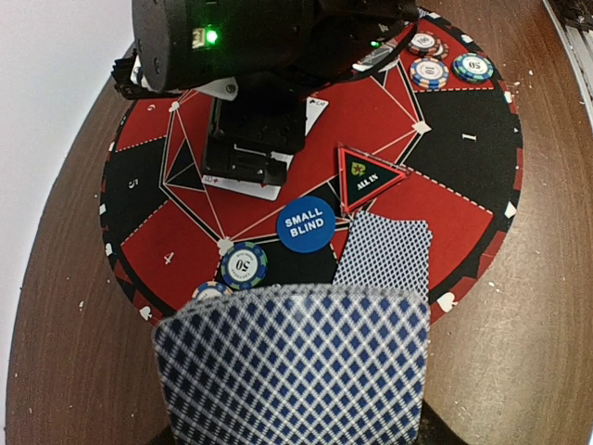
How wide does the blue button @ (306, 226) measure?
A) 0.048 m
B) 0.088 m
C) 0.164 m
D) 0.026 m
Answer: A
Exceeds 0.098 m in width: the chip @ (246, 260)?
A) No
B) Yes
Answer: A
